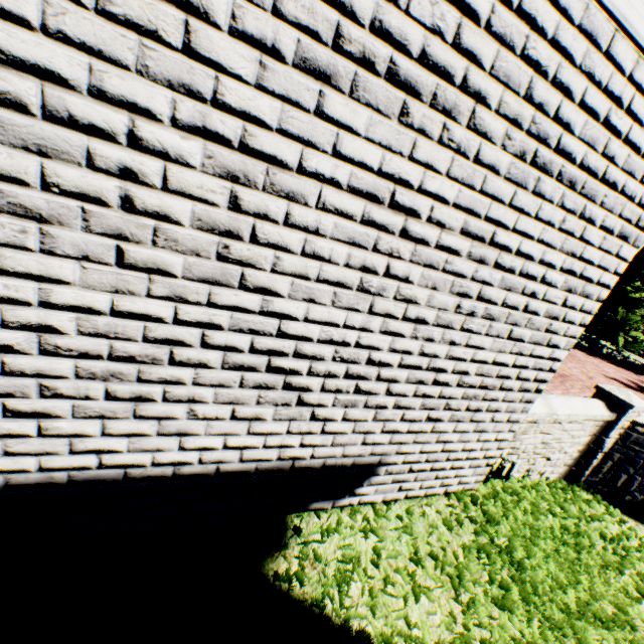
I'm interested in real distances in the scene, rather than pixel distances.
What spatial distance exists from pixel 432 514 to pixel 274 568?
165 centimetres

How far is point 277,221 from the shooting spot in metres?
1.49

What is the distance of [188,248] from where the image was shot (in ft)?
4.64

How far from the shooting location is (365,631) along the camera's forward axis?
2.02 metres

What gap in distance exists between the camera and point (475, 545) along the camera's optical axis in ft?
9.29

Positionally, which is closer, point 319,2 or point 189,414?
point 319,2

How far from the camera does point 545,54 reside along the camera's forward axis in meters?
1.58

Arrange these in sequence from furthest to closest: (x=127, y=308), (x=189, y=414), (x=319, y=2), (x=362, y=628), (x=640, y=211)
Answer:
(x=640, y=211), (x=362, y=628), (x=189, y=414), (x=127, y=308), (x=319, y=2)

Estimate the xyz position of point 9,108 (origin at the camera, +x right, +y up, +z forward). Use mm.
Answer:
(-1012, 693, 1043)

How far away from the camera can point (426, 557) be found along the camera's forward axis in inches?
106

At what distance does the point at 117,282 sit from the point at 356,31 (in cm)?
141

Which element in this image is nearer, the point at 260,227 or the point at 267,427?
the point at 260,227

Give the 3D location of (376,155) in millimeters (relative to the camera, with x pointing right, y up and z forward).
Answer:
(258, 783, 1514)

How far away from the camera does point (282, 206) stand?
1.47 meters

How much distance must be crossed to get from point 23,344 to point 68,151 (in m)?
0.82

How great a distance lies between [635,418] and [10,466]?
6.15 metres

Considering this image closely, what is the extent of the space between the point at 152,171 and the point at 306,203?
0.64 m

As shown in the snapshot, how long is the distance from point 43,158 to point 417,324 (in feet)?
6.38

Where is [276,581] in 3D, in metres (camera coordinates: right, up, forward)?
(-0.31, -1.75, 2.18)

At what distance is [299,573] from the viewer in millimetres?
2219

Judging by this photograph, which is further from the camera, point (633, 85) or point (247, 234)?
point (633, 85)

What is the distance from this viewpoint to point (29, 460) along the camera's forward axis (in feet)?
5.24

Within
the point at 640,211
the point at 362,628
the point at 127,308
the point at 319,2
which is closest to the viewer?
the point at 319,2
